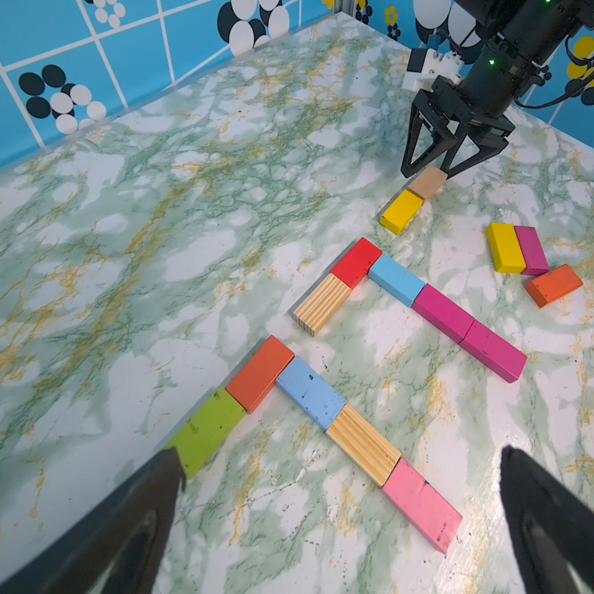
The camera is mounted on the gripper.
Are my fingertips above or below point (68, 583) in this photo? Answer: Above
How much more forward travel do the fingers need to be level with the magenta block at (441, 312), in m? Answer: 0.234m
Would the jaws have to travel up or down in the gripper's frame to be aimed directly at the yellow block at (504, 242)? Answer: Down
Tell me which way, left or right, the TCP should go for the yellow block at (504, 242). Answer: Right
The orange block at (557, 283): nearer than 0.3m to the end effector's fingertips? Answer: Nope
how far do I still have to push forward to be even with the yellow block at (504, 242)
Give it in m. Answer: 0.318m
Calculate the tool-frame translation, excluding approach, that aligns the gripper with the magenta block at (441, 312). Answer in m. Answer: Right: 0.114m, then down: 0.100m
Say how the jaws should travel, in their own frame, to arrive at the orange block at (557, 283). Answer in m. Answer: Right: 0.258m, then down: 0.092m, then forward: 0.279m
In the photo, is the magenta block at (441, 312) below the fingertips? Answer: Nope
